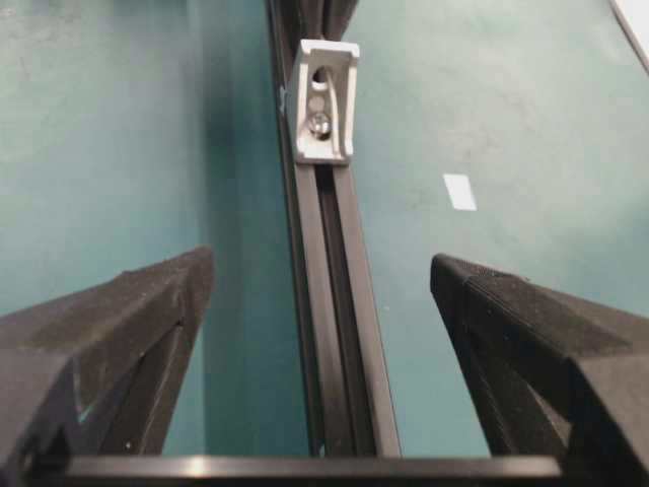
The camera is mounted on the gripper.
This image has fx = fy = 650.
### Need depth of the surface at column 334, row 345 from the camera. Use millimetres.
Approximately 177 millimetres

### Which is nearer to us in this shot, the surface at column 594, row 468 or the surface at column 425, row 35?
The surface at column 594, row 468

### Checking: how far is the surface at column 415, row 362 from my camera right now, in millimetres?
Approximately 219 millimetres

